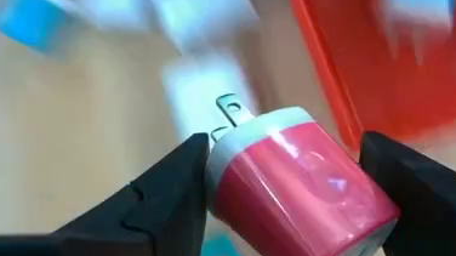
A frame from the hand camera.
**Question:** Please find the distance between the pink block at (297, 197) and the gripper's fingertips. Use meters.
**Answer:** I'd put it at 0.030 m.

